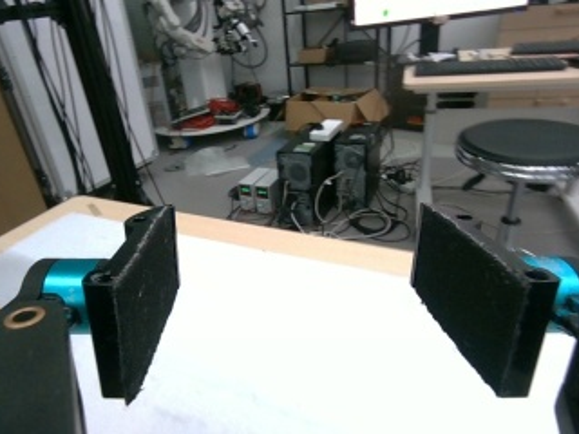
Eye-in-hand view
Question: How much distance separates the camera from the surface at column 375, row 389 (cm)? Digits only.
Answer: 33.4

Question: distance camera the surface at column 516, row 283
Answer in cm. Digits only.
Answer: 7.0

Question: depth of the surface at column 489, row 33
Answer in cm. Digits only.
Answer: 244.3

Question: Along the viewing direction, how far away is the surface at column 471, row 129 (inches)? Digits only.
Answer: 43.5

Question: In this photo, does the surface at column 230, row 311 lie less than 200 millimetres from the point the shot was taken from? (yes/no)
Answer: no

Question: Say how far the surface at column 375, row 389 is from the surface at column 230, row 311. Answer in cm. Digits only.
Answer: 16.9

